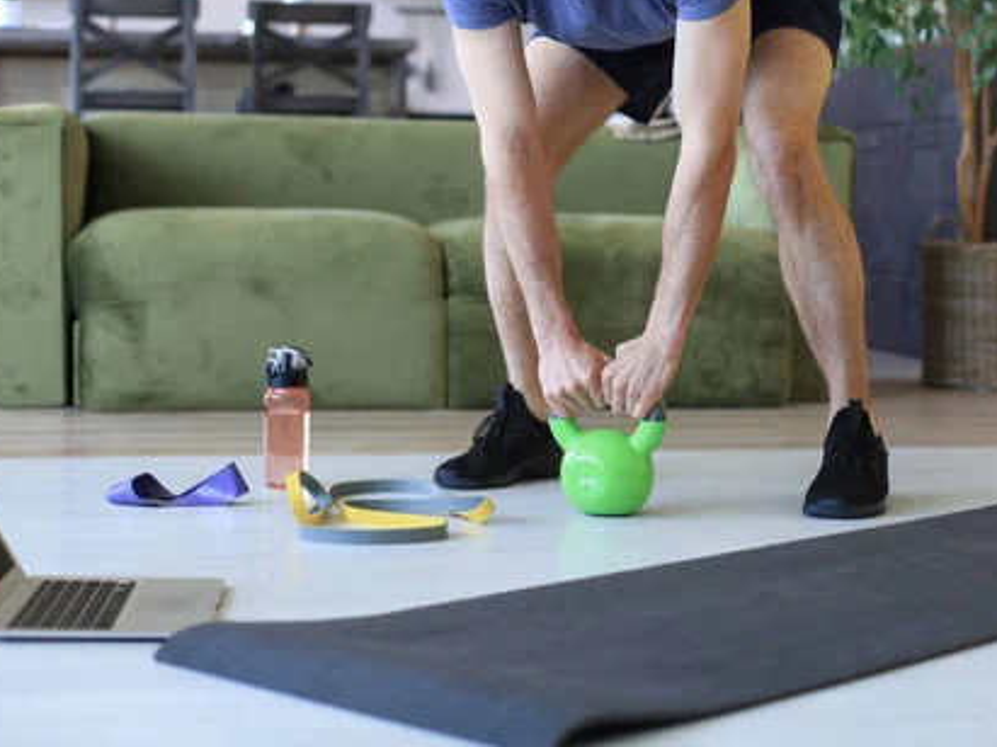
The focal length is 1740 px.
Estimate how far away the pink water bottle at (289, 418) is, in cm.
247.3
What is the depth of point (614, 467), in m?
2.22
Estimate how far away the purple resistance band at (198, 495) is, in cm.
232.6
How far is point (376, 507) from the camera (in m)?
2.18
